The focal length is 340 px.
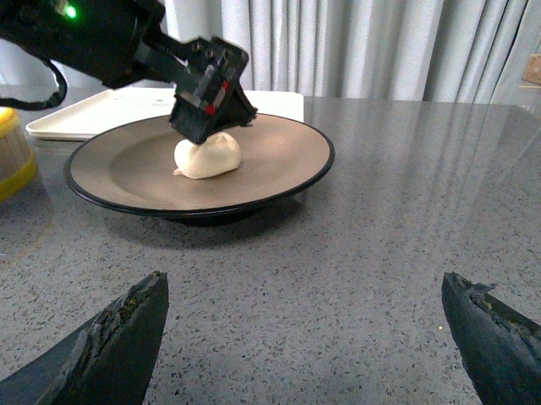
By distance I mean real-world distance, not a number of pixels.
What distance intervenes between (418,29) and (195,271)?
0.616 m

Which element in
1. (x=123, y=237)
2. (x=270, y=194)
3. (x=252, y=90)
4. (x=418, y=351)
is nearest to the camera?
(x=418, y=351)

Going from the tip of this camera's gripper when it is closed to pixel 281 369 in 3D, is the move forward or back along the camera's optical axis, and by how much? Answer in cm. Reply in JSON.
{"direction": "forward", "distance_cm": 6.6}

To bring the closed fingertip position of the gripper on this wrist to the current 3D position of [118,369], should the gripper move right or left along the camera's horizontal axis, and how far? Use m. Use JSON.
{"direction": "left", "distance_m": 0.041}

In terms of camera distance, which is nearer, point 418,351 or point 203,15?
point 418,351

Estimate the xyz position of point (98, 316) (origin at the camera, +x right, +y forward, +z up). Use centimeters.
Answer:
(-3.9, 7.6, -2.5)

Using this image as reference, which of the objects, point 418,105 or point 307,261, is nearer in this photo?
point 307,261

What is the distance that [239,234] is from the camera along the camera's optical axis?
265 millimetres

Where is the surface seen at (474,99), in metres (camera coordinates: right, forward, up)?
(0.396, 0.647, 0.209)

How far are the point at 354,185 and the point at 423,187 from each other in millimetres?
71

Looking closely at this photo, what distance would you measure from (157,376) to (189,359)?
0.017 m

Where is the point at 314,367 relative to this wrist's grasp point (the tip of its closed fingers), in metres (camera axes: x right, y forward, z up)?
(0.014, 0.067, -0.058)

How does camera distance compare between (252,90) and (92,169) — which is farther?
(252,90)

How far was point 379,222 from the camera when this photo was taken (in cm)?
28.4

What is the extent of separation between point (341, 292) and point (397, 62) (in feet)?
1.941

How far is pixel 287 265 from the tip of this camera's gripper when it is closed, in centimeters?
13.5

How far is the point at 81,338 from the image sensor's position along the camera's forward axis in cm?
6.9

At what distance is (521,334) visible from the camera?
72 mm

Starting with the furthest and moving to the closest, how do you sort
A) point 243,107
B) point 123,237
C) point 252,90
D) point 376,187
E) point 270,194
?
point 252,90, point 376,187, point 243,107, point 123,237, point 270,194

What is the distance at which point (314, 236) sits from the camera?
0.265 m

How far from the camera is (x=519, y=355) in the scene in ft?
0.236

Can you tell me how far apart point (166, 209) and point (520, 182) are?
0.361 metres

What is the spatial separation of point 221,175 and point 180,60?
115 millimetres

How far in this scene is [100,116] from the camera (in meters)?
0.540

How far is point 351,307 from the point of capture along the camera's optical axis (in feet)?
0.660

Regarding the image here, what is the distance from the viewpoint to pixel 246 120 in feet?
0.965

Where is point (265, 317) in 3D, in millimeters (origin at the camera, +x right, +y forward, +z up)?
(-3, 194, -64)
